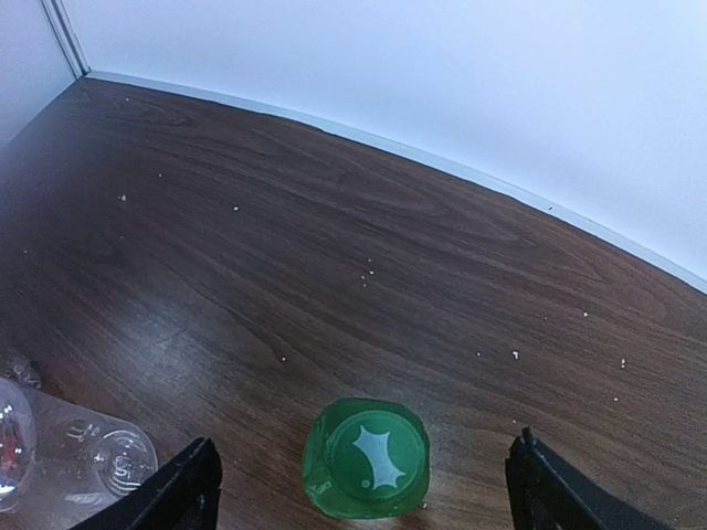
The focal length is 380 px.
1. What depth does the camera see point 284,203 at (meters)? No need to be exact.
That's 0.34 meters.
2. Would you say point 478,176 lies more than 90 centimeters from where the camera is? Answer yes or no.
No
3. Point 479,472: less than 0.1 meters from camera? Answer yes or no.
No
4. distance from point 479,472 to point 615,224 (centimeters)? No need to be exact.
That's roughly 30 centimeters.
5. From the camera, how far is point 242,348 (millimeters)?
273 millimeters or so.
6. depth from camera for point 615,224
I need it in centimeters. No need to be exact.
Point 615,224 sits about 35 centimeters away.
